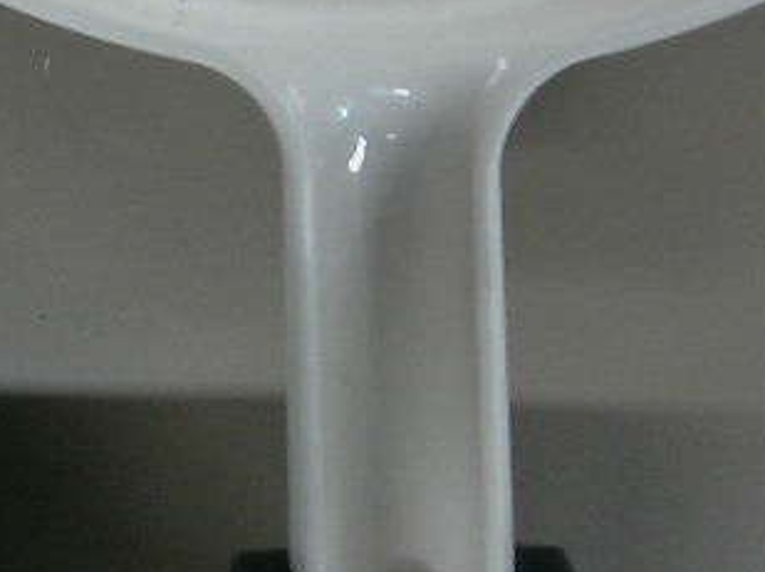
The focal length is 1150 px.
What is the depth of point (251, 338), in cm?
24.0
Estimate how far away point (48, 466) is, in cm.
24.3
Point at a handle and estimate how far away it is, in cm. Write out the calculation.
Position in the image: (392, 159)
Endpoints: (291, 435), (507, 433)
Size in pixels = sqrt((507 - 291)^2 + (435 - 433)^2) = 216 px
Actual size ≈ 2.9 cm
Distance from the camera = focal length * actual size / size in pixels = 1150 * 2.9 / 216 = 15.4 cm
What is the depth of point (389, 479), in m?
0.155
